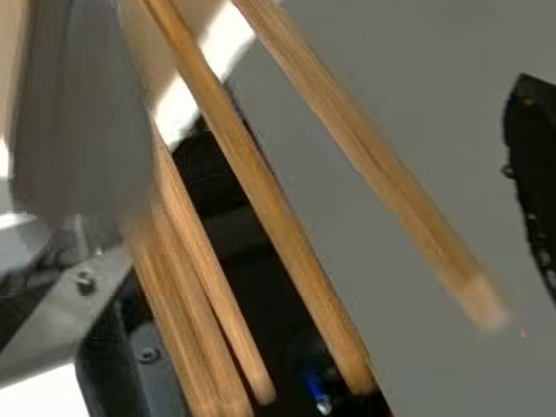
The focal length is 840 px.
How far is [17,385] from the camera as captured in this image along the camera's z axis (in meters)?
0.394

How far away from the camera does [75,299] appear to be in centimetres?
41.7

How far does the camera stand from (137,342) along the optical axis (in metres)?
0.412

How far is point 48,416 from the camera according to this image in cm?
41.1

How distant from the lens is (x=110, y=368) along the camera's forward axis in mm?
414

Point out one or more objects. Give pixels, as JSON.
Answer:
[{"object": "grey blurred utensil", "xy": [81, 102]}]

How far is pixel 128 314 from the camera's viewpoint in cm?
41.1
